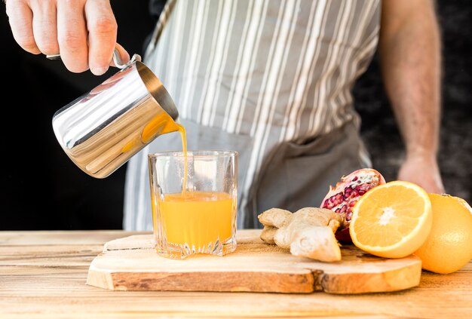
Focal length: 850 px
Q: Can you estimate how wide the citrus fruit located at column 391, row 219 actually is, in m?
A: 0.077 metres
Q: Can you estimate how wide the ginger root located at column 303, row 231 actually is, in m?
A: 0.044 metres
Q: Can you estimate how wide the drinking glass located at column 194, row 202 actually is, in m?
A: 0.078 metres
Q: Can you measure the ginger root located at column 303, row 231 to the citrus fruit located at column 391, row 219, in m?
A: 0.080 metres
Q: How far away does the drinking glass located at column 194, row 202 sit from the point where this was shot, in m?
A: 0.775 metres
Q: Check the length of the wooden cutting board located at column 247, row 270. (Unit: m)
A: 0.281 metres
